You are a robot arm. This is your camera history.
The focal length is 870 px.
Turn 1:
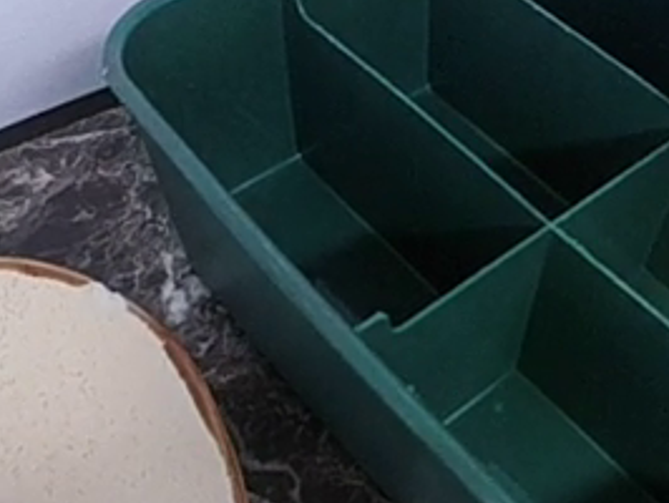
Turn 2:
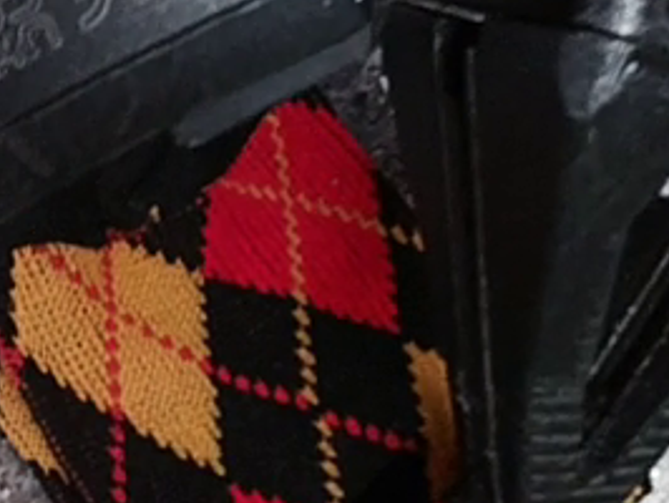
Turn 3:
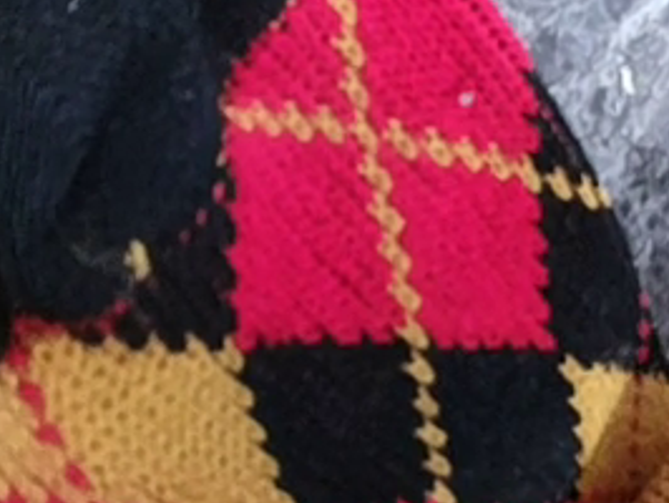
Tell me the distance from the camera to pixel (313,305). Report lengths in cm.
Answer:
Approx. 6.7 centimetres.
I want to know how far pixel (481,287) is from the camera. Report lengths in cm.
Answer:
Approx. 7.6 centimetres.
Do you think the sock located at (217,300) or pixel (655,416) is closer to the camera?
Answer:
The sock located at (217,300).
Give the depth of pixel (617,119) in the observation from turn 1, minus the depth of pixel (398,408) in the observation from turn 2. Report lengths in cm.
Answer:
9.7 centimetres.
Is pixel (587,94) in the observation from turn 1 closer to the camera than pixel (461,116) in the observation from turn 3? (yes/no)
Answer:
No.
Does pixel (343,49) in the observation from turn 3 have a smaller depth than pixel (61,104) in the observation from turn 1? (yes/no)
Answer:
Yes.
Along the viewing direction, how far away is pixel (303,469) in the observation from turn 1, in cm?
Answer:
Approx. 23.5 centimetres.
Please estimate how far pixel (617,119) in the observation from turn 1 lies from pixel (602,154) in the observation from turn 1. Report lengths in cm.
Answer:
Approx. 1.6 centimetres.
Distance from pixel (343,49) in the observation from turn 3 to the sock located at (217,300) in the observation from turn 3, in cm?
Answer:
Approx. 2.1 centimetres.
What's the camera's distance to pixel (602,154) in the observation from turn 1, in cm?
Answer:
Approx. 25.3 centimetres.
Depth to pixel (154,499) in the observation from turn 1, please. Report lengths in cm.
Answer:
Approx. 21.3 centimetres.
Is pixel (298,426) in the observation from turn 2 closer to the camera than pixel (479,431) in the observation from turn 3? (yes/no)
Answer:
No.
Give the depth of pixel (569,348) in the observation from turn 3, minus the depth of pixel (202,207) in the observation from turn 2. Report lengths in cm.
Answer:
-6.7 centimetres.
